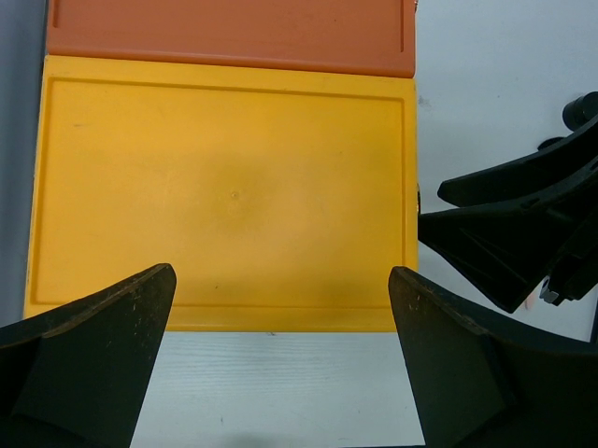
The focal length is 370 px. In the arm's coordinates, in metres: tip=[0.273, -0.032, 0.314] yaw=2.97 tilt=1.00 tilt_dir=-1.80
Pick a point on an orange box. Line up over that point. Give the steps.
Orange box: at (337, 36)
Where the gripper would land: (274, 271)
Offset right in the picture ≈ 0.038 m
Offset up in the picture ≈ 0.151 m
Picture right, in the arm's axes = (cos(yaw), sin(yaw)) = (cos(2.97), sin(2.97)) = (-0.985, 0.171)
Picture up, in the arm's axes = (-sin(yaw), cos(yaw)) = (-0.171, -0.985)
Move = offset right × picture right + offset up × picture up = 0.038 × (-0.985, 0.171) + 0.151 × (-0.171, -0.985) = (-0.063, -0.142) m
New position = tip + move = (0.273, -0.032) + (-0.063, -0.142) = (0.210, -0.174) m
Distance to move = √((-0.063)² + (-0.142)²) = 0.155 m
Lined up before moving (within 0.02 m)? 0.155 ≥ 0.02, so no
